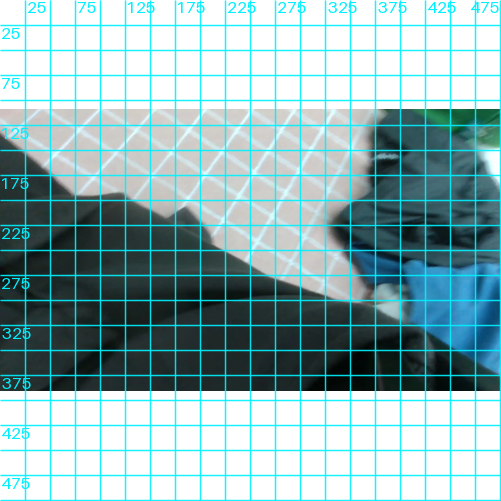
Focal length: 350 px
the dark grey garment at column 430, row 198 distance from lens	17 in.
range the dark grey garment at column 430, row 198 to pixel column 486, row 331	6 in.
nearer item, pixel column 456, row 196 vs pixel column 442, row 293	Pixel column 442, row 293.
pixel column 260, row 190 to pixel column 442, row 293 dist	9 in.
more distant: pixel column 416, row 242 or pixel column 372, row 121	Pixel column 372, row 121.
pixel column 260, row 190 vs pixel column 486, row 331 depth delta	3 in.
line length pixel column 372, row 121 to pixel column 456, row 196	7 in.
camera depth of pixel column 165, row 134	17 in.
